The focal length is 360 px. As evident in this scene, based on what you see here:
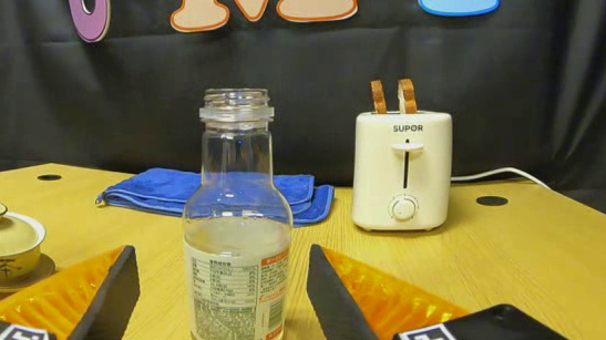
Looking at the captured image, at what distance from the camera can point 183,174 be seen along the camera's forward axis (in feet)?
2.25

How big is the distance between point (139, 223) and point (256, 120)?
38.3 centimetres

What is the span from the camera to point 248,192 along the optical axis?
0.18 m

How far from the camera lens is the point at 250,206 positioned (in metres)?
0.18

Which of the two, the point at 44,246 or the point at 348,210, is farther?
the point at 348,210

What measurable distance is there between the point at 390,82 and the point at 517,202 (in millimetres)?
338

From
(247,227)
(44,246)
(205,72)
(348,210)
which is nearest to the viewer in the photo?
(247,227)

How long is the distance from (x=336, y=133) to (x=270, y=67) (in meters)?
0.19

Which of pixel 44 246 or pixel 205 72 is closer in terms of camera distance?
pixel 44 246

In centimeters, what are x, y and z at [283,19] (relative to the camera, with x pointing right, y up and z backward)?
(-2.9, 31.5, -60.5)

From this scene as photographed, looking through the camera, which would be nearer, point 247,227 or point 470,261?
point 247,227

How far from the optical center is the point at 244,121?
178 mm

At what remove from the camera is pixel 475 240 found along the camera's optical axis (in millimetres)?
407

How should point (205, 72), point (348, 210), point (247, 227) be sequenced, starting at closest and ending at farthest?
point (247, 227) < point (348, 210) < point (205, 72)

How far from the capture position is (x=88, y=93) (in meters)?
0.72

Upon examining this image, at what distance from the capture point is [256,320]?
195mm

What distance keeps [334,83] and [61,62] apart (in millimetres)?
677

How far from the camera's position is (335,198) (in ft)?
2.02

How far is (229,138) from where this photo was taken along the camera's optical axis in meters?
0.18

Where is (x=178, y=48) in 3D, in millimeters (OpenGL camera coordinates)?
(-252, 281, -654)

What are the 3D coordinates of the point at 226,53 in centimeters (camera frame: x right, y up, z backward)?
(-14.5, 25.5, -64.2)

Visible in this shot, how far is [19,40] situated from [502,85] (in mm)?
1192

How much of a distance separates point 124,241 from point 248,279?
295mm
